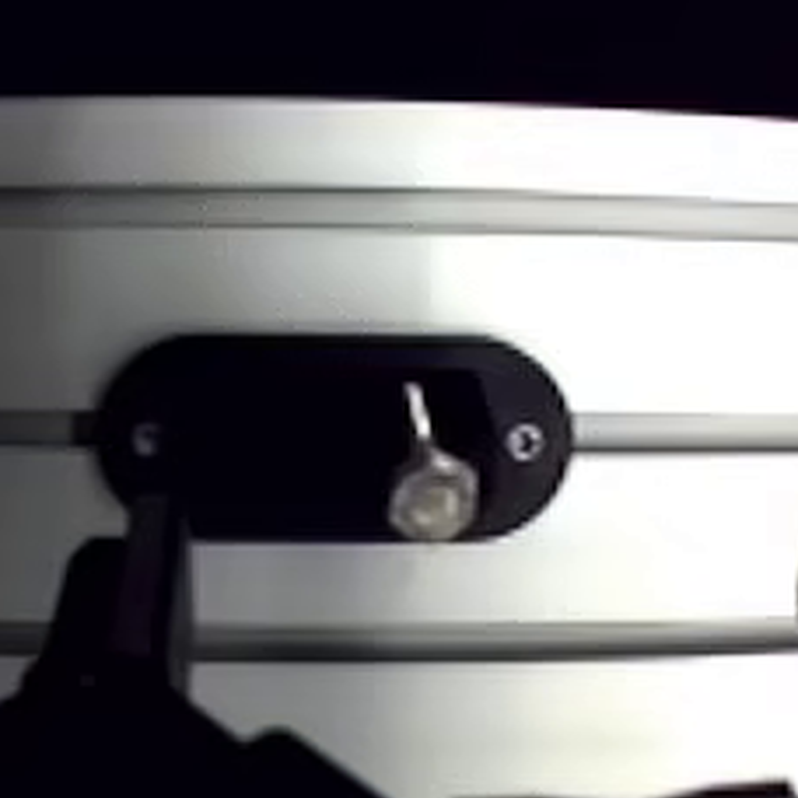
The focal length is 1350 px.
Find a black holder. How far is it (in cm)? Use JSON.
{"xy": [264, 435], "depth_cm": 29.0}
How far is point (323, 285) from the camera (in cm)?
29.7
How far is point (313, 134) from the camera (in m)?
0.293
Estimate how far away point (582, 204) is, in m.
0.300
